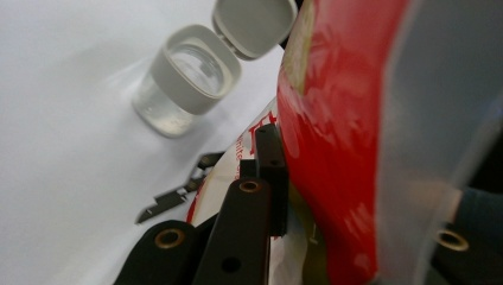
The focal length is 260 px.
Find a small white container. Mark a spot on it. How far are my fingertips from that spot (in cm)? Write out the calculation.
Where the fingertips would meet: pixel (274, 147), depth: about 11.2 cm
Small white container: pixel (191, 88), depth: about 22.9 cm
Ahead = object depth - fingertip depth = 22.9 - 11.2 = 11.7 cm
Right of the fingertips: about -6.3 cm
Down from the fingertips: about -5.0 cm
Total distance = sqrt(ahead^2 + right^2 + down^2) = sqrt(11.7^2 + (-6.3)^2 + (-5.0)^2) = 14.2 cm
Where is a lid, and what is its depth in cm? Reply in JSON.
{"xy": [254, 21], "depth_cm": 25.3}
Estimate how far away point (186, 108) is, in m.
0.250
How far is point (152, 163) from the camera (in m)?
0.284
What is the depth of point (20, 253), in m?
0.196
